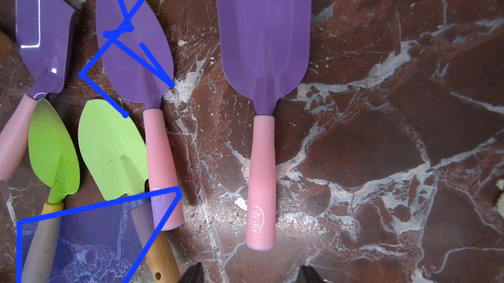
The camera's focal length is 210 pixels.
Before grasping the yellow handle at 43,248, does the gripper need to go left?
yes
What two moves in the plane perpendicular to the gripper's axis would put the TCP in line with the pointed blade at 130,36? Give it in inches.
4 inches to the left, 4 inches up
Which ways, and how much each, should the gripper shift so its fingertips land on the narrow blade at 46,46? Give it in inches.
8 inches to the left, 4 inches up, 7 inches forward
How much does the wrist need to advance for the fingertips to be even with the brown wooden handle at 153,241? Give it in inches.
3 inches
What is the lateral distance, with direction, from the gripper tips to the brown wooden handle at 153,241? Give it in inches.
4 inches to the left
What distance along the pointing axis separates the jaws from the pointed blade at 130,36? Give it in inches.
6 inches
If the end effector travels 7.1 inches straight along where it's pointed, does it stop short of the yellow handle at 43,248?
no
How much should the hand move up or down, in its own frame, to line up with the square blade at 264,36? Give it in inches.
4 inches up
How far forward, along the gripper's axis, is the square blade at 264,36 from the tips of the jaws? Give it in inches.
5 inches
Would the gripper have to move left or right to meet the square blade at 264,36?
right
